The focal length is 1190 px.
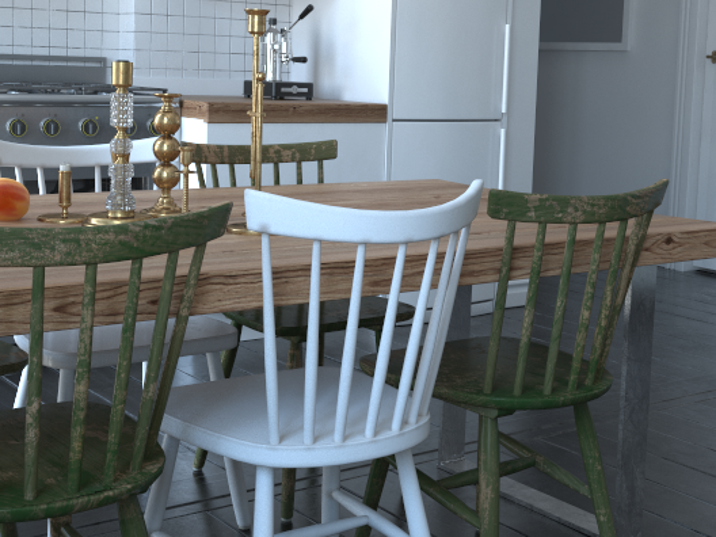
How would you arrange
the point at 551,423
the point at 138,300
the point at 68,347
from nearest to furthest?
the point at 138,300
the point at 68,347
the point at 551,423

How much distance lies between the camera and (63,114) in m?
4.00

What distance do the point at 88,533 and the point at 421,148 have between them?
2.43 m

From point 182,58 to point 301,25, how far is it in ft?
1.80

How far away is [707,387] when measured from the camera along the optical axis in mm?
3958

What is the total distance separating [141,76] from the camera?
470 cm

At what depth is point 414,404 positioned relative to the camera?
77.7 inches

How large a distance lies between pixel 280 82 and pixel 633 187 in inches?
105

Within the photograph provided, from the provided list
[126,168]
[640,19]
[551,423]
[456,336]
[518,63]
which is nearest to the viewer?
[126,168]

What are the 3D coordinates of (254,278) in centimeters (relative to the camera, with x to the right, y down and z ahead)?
(-16, 1, 180)

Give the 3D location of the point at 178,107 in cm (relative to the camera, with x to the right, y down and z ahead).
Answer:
(-64, -58, 425)

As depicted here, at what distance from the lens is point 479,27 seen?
187 inches

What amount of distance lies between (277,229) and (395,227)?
6.9 inches

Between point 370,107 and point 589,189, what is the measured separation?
2607 millimetres

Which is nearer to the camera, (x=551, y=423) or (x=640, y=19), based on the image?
(x=551, y=423)

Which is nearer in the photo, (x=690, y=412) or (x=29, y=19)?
(x=690, y=412)

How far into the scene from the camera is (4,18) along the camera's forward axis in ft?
14.7

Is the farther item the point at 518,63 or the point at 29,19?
the point at 518,63

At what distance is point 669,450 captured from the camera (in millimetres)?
3306

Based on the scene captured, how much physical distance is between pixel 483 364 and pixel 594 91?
4594 mm

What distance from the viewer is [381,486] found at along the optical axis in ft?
8.05

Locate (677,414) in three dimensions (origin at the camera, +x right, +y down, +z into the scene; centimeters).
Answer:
(97, 44, 366)

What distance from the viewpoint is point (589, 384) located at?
2249 millimetres
